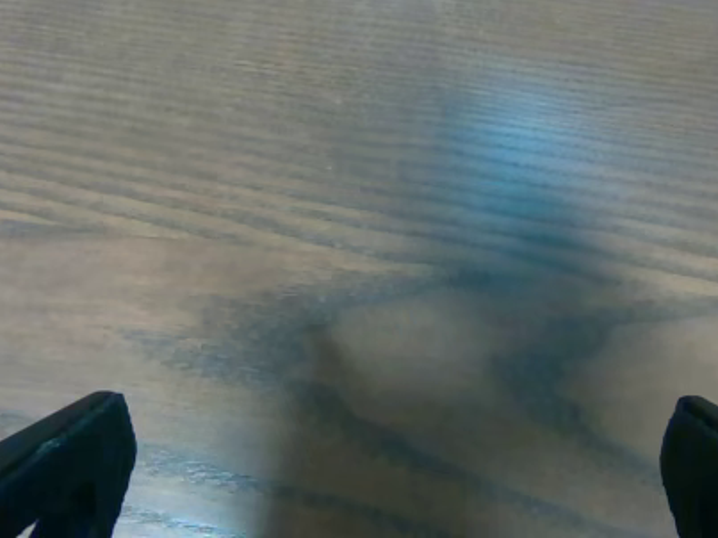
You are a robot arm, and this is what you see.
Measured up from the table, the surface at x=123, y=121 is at 0.0 inches.
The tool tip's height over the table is 3.6 inches.
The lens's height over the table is 7.6 inches.
